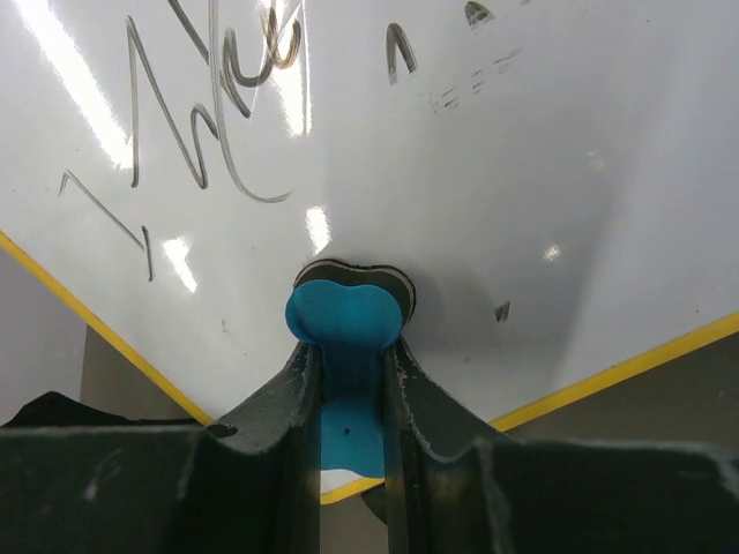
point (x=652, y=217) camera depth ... 4.1 inches.
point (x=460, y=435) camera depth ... 3.0 inches.
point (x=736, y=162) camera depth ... 3.7 inches.
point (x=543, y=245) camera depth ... 4.5 inches.
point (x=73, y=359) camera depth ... 17.5 inches.
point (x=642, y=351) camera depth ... 4.8 inches.
